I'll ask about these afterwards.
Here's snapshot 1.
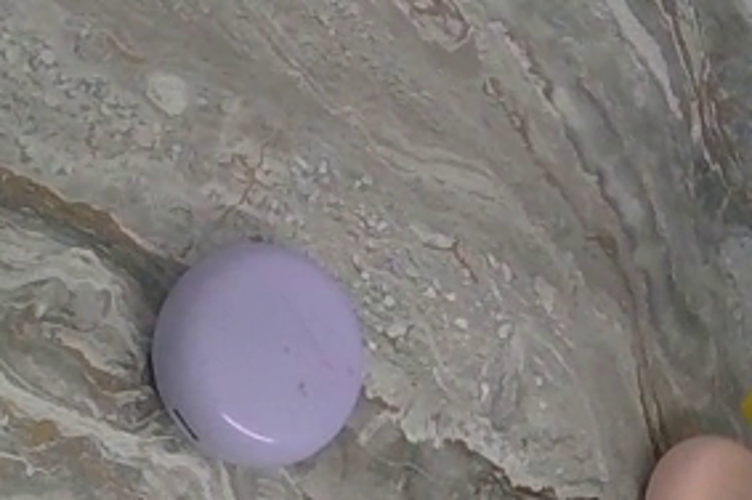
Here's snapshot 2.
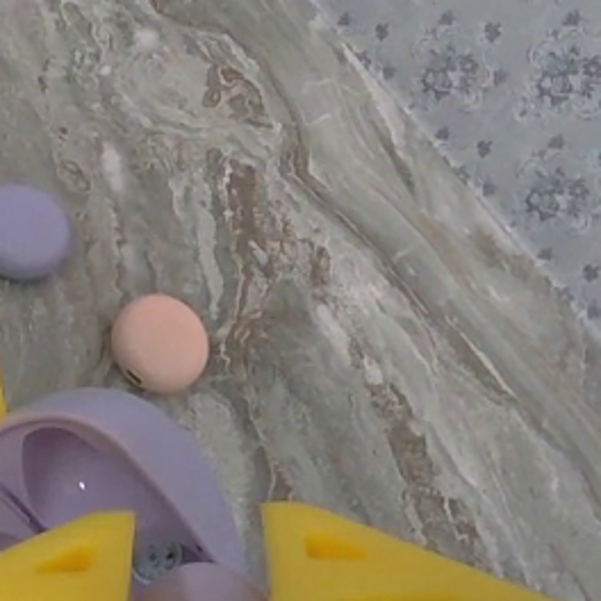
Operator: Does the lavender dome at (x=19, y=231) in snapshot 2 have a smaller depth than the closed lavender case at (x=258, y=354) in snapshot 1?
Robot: no
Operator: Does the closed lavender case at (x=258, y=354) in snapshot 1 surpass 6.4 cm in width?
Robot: no
